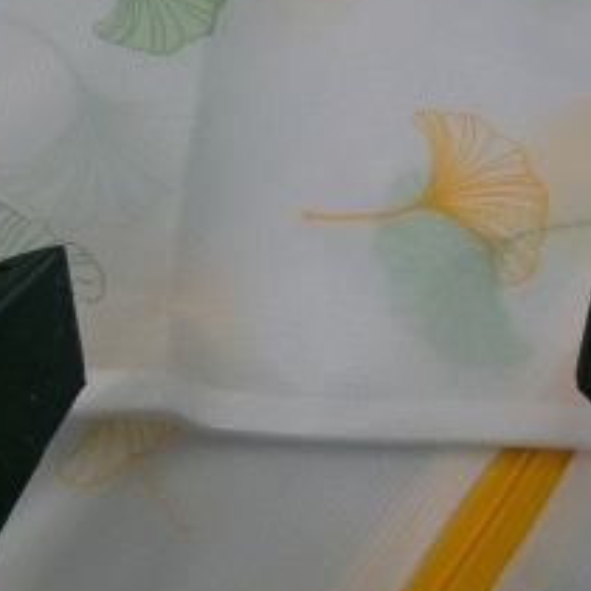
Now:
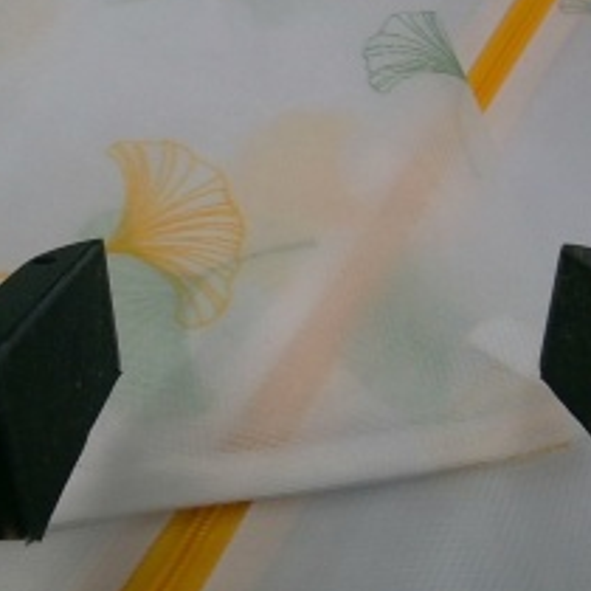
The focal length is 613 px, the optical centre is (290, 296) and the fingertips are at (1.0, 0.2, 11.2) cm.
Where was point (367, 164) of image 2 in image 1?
out of view
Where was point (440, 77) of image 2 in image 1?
out of view
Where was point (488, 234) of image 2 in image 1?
out of view
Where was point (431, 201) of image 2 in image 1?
out of view
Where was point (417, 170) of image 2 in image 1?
out of view
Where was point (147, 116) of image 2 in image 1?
[447, 90]
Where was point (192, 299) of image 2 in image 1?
[502, 259]
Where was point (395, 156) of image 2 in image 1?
out of view
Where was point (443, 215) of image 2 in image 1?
out of view
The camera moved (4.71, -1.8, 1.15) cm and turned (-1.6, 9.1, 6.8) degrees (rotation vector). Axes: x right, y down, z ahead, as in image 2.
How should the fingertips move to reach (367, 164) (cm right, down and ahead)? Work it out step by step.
Match in image 1: out of view, so can't triangulate
Estimated depth ≈ 15.8 cm
Right of the camera = (x - centre x) · depth / focal length = (367 - 290) · 15.8 / 613 = 2.0 cm
Down from the camera = (y - centre y) · depth / focal length = (164 - 296) · 15.8 / 613 = -3.4 cm
From the fingertips = (right, down, depth) - fingertips = (2.0, -3.4, 15.8) - (1.0, 0.2, 11.2) = (1.0, -3.6, 4.6) cm
Would the fingertips close on that exact spot? no
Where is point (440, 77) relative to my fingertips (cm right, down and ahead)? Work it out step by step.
Match in image 1: out of view, so can't triangulate
Estimated depth ≈ 17.5 cm
Right of the camera = (x - centre x) · depth / focal length = (440 - 290) · 17.5 / 613 = 4.3 cm
Down from the camera = (y - centre y) · depth / focal length = (77 - 296) · 17.5 / 613 = -6.3 cm
From the fingertips = (right, down, depth) - fingertips = (4.3, -6.3, 17.5) - (1.0, 0.2, 11.2) = (3.3, -6.5, 6.3) cm
Would the fingertips close on that exact spot? no
